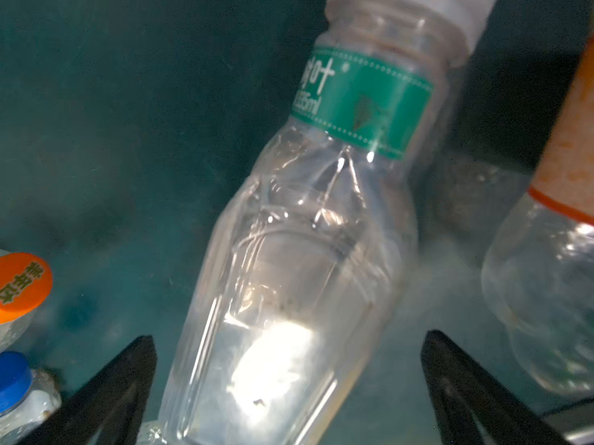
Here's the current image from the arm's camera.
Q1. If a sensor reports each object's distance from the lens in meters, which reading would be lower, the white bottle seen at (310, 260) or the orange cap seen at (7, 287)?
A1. the white bottle

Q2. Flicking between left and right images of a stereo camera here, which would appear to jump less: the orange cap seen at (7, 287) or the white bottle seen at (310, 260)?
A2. the orange cap

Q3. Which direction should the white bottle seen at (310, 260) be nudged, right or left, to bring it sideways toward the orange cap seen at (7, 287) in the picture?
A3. left

